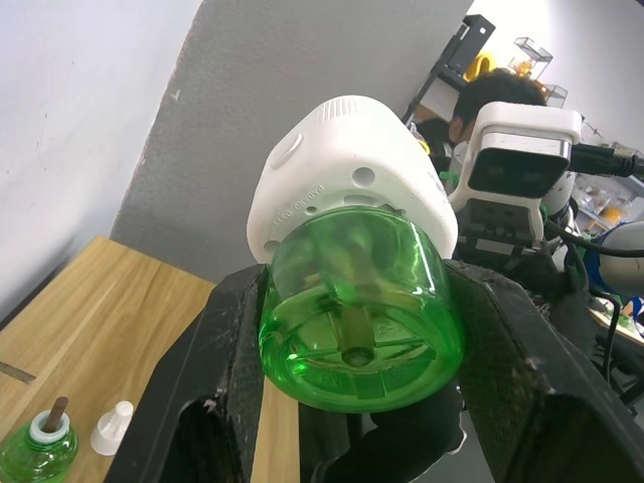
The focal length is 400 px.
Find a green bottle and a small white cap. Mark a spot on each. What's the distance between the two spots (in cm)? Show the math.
Green bottle: at (360, 332), depth ≈ 7.8 cm
Small white cap: at (113, 425), depth ≈ 28.7 cm
Difference in the image plane ≈ 19.5 cm
Depth difference = 28.7 - 7.8 = 20.9 cm
Straight-line distance = √(difference in the image plane² + depth difference²) = √(19.5² + 20.9²) = 28.6 cm
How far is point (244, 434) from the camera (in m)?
0.066
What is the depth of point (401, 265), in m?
0.080
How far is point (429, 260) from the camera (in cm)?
8.6
